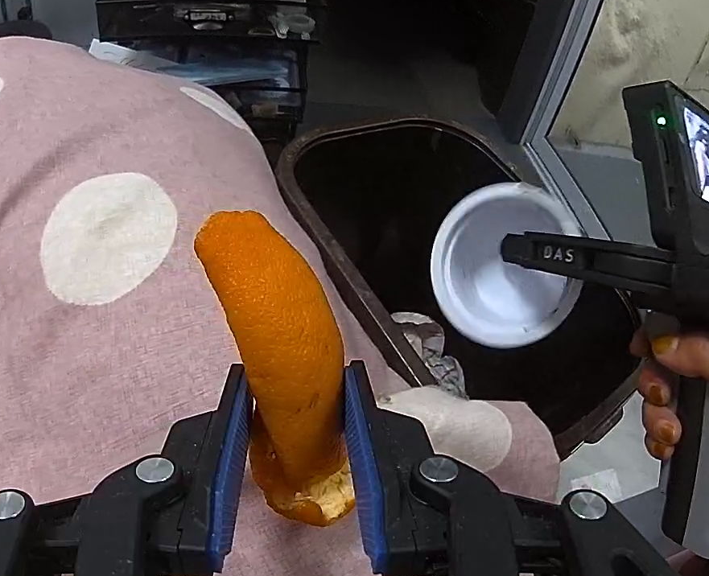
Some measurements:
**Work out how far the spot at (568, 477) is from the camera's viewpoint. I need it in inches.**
36.4 in

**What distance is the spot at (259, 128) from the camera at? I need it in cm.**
74.5 cm

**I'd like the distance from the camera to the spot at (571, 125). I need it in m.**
1.573 m

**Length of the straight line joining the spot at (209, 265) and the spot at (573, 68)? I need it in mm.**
1639 mm

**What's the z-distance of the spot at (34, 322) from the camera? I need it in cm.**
17.8 cm

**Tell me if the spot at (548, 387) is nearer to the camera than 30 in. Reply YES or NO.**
YES

